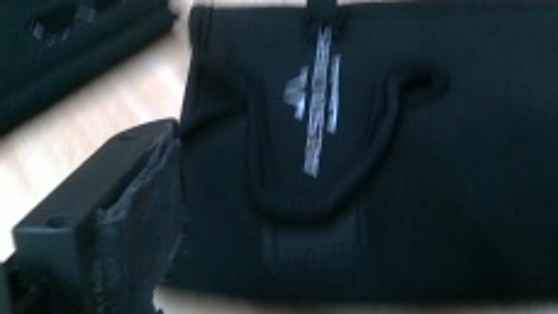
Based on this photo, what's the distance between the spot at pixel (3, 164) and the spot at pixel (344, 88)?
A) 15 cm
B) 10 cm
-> B
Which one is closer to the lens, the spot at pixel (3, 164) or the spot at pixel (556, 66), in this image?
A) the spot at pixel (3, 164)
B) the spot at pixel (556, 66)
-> B
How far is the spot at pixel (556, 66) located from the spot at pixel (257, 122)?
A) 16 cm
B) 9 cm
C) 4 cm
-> B
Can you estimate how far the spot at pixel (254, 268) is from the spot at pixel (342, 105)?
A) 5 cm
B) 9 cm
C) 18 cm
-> A
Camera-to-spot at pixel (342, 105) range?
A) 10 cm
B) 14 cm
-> B
